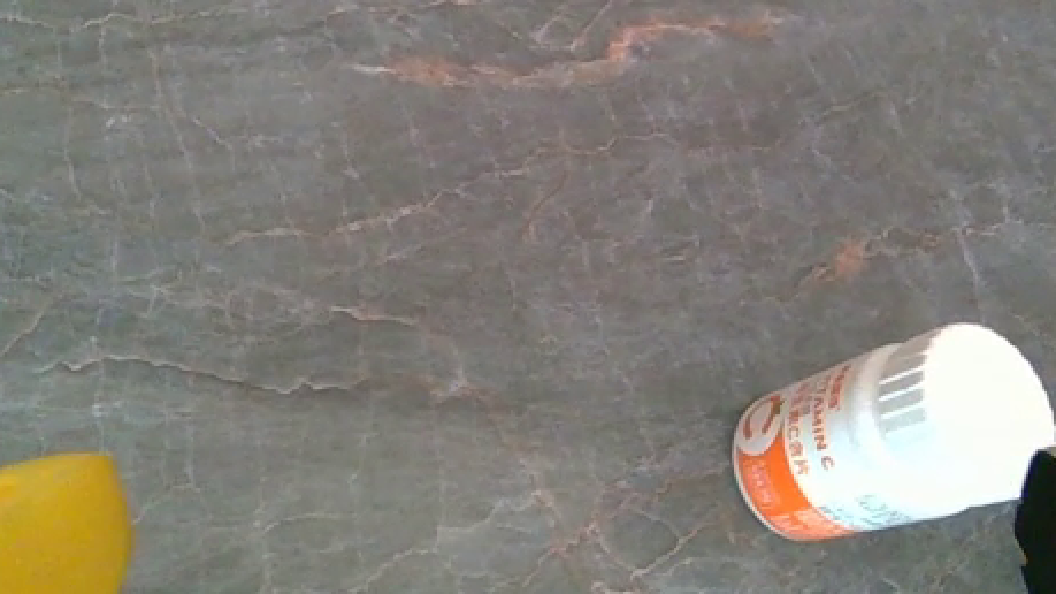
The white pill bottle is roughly 4.1 centimeters across.
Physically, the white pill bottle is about 8.7 centimeters in length.
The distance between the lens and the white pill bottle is 20.8 centimeters.
